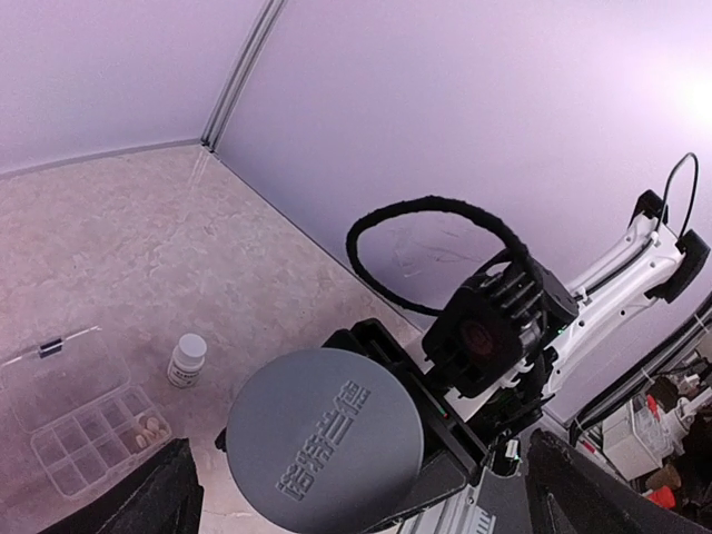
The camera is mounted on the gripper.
**Question:** If this photo were flipped top to bottom, would the small white bottle at pixel (189, 353) appear to the right or left of the dark round cap at pixel (325, 431)?
**Answer:** Left.

**Question:** If the small white bottle at pixel (189, 353) were slid right in the camera's view with the gripper held still, would the two get closer?
**Answer:** Yes.

